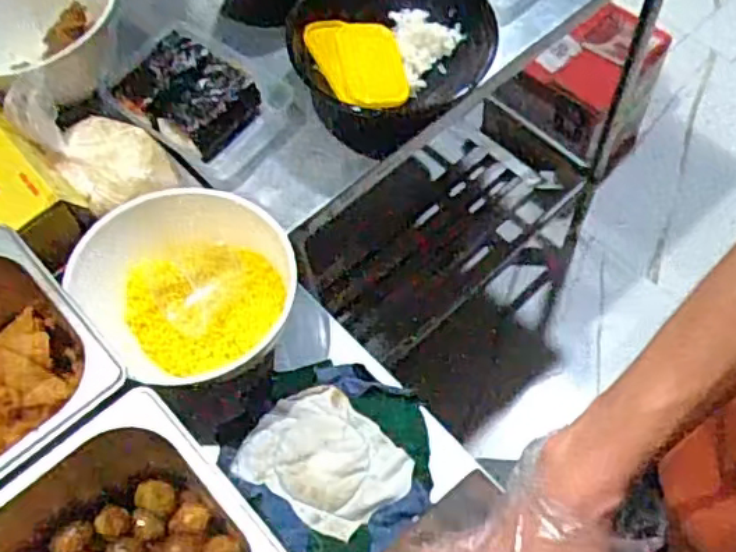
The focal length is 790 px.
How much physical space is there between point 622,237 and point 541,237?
0.18 metres

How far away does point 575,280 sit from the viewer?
61.84 inches

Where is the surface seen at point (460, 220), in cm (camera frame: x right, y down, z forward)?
(17.7, -10.5, 150.3)

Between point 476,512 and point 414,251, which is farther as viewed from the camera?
point 414,251

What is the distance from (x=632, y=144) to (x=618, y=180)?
9.5 centimetres

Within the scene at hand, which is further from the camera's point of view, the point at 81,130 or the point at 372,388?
the point at 81,130

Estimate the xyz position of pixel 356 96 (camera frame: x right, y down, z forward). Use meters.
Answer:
(-0.011, -0.163, 0.713)

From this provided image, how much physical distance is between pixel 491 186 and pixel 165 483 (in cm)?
105.8

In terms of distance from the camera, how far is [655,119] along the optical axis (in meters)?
1.75

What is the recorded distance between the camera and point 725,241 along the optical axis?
1644mm

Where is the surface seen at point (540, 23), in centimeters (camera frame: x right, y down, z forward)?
(18.6, -27.3, 84.6)

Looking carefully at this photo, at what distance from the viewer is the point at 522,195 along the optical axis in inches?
58.64

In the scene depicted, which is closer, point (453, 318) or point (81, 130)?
point (81, 130)

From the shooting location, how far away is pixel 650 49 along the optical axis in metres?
1.48

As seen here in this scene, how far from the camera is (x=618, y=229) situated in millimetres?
1613

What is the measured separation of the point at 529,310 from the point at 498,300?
0.07 metres

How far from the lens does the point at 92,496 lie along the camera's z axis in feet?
1.76

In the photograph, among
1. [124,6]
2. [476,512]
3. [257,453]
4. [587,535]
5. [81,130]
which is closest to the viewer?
[587,535]

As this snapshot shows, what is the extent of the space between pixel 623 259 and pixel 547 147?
298mm

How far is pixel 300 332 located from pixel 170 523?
189 mm

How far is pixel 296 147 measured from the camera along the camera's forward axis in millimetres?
763

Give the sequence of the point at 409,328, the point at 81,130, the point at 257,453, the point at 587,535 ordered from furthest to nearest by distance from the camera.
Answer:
the point at 409,328
the point at 81,130
the point at 257,453
the point at 587,535

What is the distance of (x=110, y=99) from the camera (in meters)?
0.74
